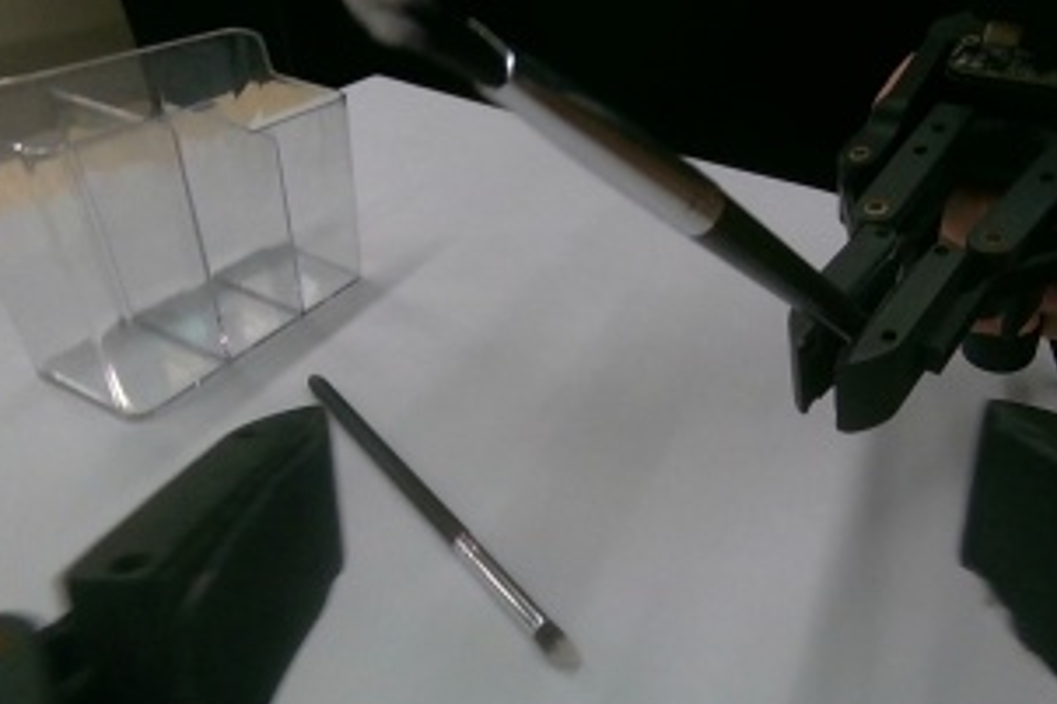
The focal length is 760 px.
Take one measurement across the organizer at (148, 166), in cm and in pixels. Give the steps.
Physical size ≈ 11.4 cm
Opposite edges: (107, 59), (243, 351)
Apparent size = √((243 − 107)² + (351 − 59)²) = 322 px
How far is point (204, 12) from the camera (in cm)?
119.0
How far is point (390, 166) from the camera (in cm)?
45.9
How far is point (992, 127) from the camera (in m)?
0.193
